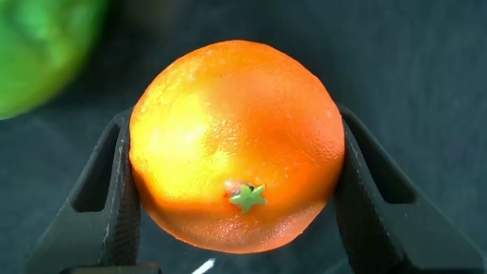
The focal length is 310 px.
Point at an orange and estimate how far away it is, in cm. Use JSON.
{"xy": [236, 154], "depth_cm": 7.7}
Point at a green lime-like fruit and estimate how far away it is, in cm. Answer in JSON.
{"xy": [6, 10], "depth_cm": 7.9}
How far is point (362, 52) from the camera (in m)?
0.180
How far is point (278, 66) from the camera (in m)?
0.088
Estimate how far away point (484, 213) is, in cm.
23.8
